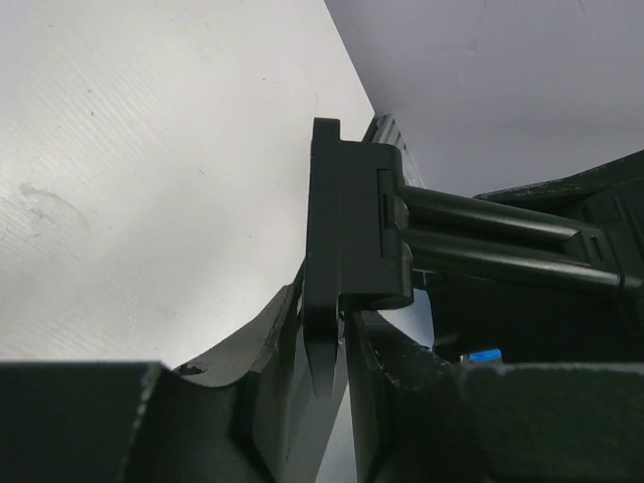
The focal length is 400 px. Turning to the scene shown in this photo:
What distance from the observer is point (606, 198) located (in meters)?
0.151

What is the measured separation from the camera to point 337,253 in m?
0.100

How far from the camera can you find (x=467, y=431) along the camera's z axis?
0.031 m

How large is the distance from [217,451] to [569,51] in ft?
2.341

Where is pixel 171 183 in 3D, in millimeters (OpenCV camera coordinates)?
(-133, -56, 343)

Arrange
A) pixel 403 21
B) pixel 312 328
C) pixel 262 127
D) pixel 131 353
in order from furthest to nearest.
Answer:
pixel 403 21
pixel 262 127
pixel 131 353
pixel 312 328

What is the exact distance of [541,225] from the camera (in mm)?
126

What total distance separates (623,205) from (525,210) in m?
0.054

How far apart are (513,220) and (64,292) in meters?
0.279

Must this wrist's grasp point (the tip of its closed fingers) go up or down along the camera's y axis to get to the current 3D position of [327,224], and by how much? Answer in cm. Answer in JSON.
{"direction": "up", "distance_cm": 2.3}

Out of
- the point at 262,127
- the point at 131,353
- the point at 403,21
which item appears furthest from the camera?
the point at 403,21

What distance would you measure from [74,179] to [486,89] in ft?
2.040

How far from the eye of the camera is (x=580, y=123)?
25.29 inches

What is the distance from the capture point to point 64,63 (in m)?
0.278

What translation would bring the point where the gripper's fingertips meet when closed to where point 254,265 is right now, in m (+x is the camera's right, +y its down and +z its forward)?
(-0.073, 0.001, 0.269)

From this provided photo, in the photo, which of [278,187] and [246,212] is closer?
[246,212]

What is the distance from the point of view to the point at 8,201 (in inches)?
9.64

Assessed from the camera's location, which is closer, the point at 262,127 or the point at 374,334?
the point at 374,334

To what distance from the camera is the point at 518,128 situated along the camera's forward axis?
0.684 metres

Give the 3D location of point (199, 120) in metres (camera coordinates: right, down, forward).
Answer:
(-0.119, -0.121, 0.374)

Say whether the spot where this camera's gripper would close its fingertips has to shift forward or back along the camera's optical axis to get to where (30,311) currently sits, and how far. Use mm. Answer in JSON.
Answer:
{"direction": "forward", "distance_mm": 100}

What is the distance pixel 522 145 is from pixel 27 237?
73.4 centimetres

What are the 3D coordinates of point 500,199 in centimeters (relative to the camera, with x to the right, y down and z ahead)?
(7.2, -2.0, 16.0)

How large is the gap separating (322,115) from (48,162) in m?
0.363

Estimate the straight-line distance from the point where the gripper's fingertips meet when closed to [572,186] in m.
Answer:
0.109

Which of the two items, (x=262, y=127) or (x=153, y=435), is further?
(x=262, y=127)

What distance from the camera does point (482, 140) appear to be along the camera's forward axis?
723 mm
